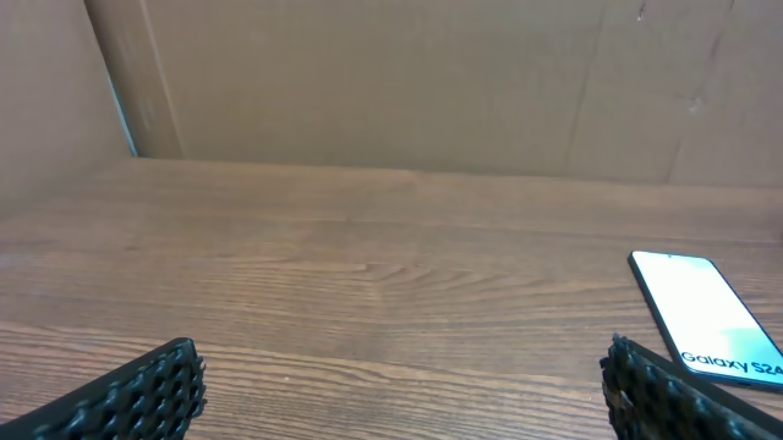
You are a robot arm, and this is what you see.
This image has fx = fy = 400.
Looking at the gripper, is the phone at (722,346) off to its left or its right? Right.
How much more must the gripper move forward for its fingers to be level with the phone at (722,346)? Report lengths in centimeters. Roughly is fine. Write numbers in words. Sixteen centimetres.
